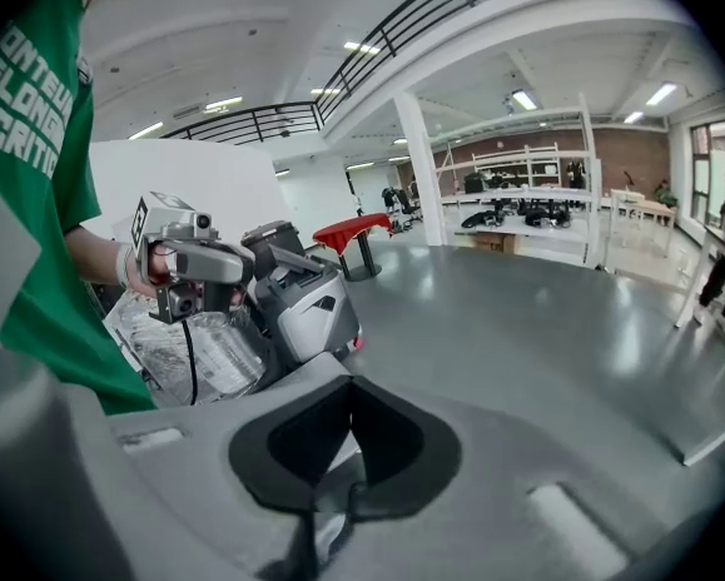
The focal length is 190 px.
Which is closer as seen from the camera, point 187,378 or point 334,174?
point 187,378

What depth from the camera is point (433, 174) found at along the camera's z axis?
2.35 metres

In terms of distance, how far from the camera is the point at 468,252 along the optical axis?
7.969ft

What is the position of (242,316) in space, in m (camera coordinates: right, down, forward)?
(-0.763, 0.168, 1.077)

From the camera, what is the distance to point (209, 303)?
199 millimetres

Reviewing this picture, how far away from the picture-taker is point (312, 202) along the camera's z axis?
5000 millimetres

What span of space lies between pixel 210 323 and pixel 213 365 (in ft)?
0.78

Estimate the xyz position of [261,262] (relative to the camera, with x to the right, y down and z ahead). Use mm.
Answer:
(-930, -257, 1596)

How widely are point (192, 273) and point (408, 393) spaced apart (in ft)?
3.60

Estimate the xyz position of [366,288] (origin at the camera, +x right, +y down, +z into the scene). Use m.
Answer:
(0.046, -0.021, 2.251)

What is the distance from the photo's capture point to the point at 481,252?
91.75 inches

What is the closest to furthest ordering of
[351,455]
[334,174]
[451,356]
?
[351,455], [451,356], [334,174]

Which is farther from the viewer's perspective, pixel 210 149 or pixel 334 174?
pixel 334 174

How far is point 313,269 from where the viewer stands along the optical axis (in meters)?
1.07

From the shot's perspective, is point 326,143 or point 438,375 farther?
point 326,143

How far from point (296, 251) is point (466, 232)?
94.95 inches

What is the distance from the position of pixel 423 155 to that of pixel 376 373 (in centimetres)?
271.7

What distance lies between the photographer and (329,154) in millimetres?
4978

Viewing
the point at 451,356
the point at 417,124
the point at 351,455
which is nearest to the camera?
the point at 351,455

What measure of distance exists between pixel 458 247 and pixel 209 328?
3043 mm

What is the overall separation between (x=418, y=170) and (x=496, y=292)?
196.0cm

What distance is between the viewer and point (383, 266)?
2741 mm

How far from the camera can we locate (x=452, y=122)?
3581mm
